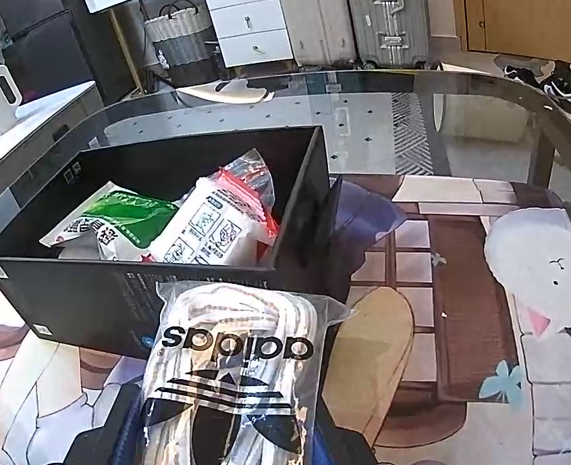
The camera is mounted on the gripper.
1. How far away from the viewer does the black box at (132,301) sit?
174 millimetres
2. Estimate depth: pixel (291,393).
104 millimetres
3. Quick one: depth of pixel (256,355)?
114 millimetres
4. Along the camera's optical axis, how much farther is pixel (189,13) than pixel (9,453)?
1663 millimetres
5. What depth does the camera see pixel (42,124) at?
1044 millimetres
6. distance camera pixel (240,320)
125 millimetres
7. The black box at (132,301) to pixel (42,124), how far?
1137 millimetres
